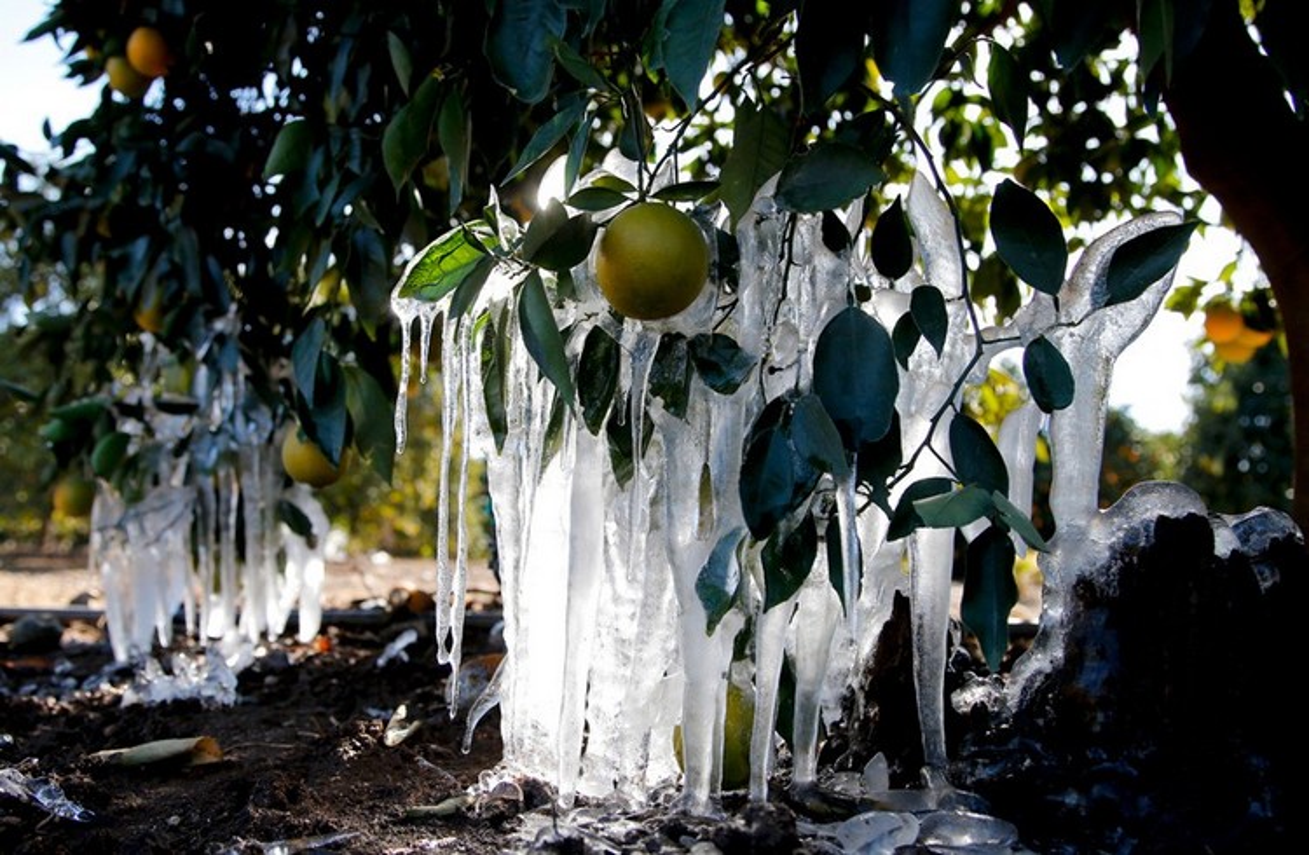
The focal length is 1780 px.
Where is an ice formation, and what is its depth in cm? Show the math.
Location: (692, 522)
Endpoints: (451, 663), (1173, 218)
Span in the image = √((1173 − 451)² + (663 − 218)²) = 848 px
Real span ≈ 60.4 cm
Depth = focal length × real span ÷ span in the image = 1780 × 60.4 ÷ 848 = 126.8 cm
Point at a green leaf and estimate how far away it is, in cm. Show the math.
Location: (990, 594)
Endpoints: (990, 527), (992, 670)
Span in the image = √((992 − 990)² + (670 − 527)²) = 143 px
Real span ≈ 8.5 cm
Depth = focal length × real span ÷ span in the image = 1780 × 8.5 ÷ 143 = 105.8 cm
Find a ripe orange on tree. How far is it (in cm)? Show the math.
Location: (651, 262)
Endpoints: (634, 318), (669, 205)
Span in the image = √((669 − 634)² + (318 − 205)²) = 118 px
Real span ≈ 7.3 cm
Depth = focal length × real span ÷ span in the image = 1780 × 7.3 ÷ 118 = 110.1 cm
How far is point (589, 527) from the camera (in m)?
1.254
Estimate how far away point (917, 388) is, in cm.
129.9
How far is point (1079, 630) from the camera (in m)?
1.300
